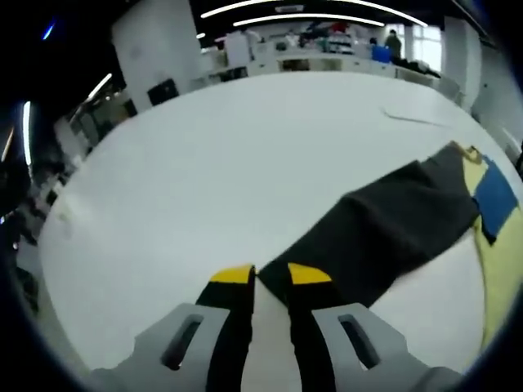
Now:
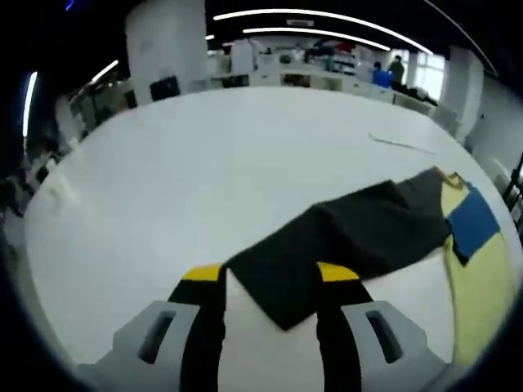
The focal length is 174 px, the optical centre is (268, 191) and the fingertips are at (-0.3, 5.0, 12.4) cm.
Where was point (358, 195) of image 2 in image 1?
[387, 180]
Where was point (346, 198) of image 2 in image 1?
[375, 185]
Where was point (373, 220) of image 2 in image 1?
[406, 205]
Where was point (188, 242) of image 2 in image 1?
[208, 248]
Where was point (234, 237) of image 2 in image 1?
[260, 239]
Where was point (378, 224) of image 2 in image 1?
[411, 209]
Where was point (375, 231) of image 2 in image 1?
[409, 217]
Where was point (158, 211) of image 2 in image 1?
[171, 221]
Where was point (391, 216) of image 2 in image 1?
[422, 199]
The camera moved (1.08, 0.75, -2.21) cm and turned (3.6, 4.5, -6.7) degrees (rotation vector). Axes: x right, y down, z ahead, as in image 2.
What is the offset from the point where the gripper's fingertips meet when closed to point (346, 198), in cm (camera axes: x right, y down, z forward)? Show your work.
Match in image 1: (375, 185)
Lens distortion: too large to triangulate
Estimated depth ≈ 20.8 cm
Right of the camera ≈ 10.2 cm
Down from the camera ≈ 0.9 cm
Offset = (right, down, depth) − fingertips = (10.2, 0.9, 20.8) − (-0.3, 5.0, 12.4) = (10.5, -4.1, 8.4) cm
Between the fingers? no
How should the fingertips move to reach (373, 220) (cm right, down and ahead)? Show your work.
Match in image 1: (406, 205)
Lens distortion: too large to triangulate
Estimated depth ≈ 17.8 cm
Right of the camera ≈ 12.6 cm
Down from the camera ≈ 3.4 cm
Offset = (right, down, depth) − fingertips = (12.6, 3.4, 17.8) − (-0.3, 5.0, 12.4) = (12.9, -1.6, 5.4) cm
Between the fingers? no
